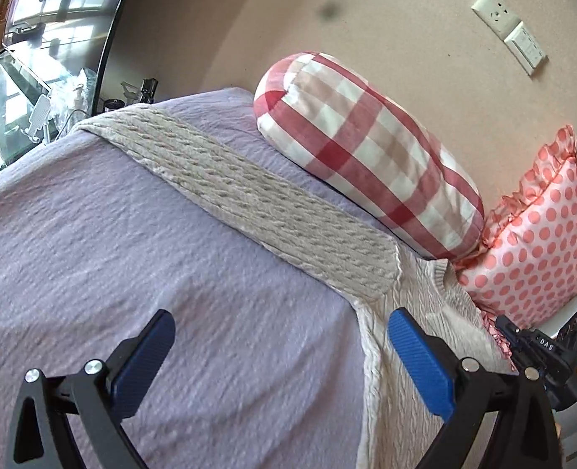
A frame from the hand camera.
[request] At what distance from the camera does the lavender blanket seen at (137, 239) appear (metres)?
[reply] 0.167 m
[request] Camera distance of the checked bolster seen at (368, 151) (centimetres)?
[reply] 31.5 cm
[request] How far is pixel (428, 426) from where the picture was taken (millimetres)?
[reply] 193 mm
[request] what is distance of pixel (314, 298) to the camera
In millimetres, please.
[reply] 227 mm
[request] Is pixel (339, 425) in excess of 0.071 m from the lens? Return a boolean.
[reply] true
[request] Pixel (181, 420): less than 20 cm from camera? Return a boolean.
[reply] true
